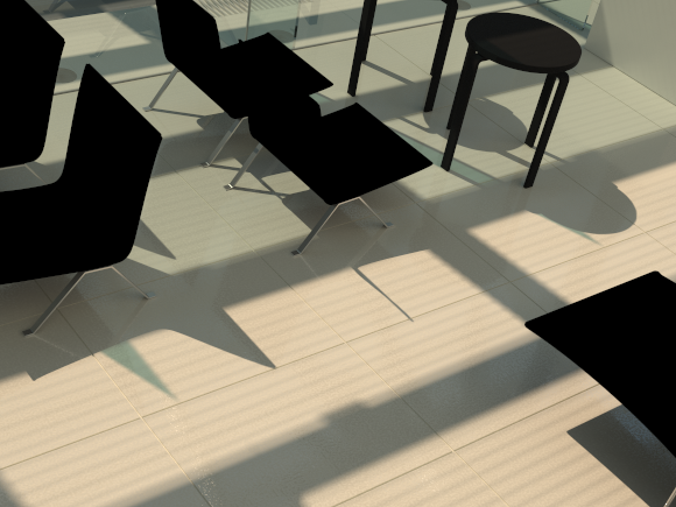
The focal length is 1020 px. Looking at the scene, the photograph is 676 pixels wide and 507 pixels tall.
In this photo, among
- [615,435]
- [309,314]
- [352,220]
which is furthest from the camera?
[352,220]

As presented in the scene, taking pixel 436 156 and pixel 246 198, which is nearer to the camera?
pixel 246 198

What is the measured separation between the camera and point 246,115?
19.9ft

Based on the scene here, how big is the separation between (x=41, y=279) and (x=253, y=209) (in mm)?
1315

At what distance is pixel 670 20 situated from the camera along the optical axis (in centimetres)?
763

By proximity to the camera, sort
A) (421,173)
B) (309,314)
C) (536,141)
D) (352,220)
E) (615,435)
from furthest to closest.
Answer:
(536,141) > (421,173) > (352,220) > (309,314) > (615,435)

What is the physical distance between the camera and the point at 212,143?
6294 millimetres

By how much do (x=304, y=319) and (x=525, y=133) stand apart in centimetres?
263

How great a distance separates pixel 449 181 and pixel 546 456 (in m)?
2.27

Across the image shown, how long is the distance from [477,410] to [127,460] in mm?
1656

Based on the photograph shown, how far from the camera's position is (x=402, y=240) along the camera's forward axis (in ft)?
19.0

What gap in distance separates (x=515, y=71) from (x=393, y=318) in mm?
3174

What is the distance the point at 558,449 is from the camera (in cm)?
463

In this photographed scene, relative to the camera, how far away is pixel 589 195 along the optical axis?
6521mm

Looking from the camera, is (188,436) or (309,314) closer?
(188,436)

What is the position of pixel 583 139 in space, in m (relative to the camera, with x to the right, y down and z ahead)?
(1.63, -0.73, 7.10)

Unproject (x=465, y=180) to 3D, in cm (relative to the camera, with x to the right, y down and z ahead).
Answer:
(78, -43, 643)

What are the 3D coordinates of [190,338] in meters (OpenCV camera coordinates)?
(-0.70, 0.40, 4.84)

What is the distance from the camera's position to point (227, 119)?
6.56 m

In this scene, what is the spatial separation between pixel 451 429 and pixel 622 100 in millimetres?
3862

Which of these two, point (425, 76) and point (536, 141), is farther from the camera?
point (425, 76)

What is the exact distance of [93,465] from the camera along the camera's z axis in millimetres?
4094

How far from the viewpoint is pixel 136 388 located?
177 inches
